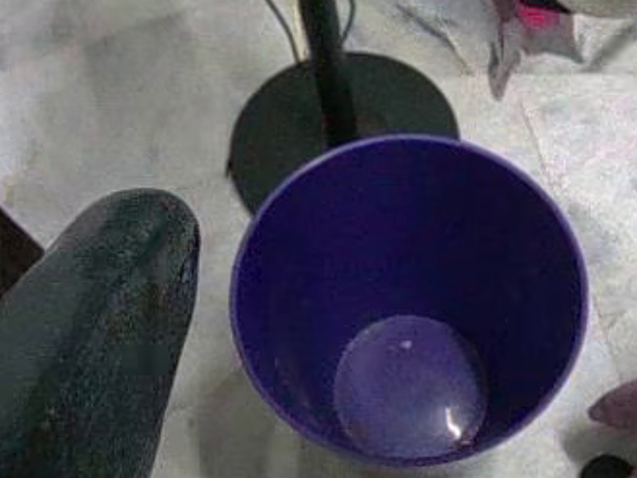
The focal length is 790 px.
| nearest to cam (the spot at (x=72, y=368)|the purple bin seen at (x=409, y=295)) | spot at (x=72, y=368) |
| the spot at (x=608, y=266) observed depth (metres) | 0.879 |
| the spot at (x=0, y=256) camera distance (metres) | 0.544 |
| line length the purple bin seen at (x=409, y=295) to the spot at (x=182, y=103) (metres) | 0.406 |
| measured depth of the spot at (x=59, y=128) (metres) | 1.027 |
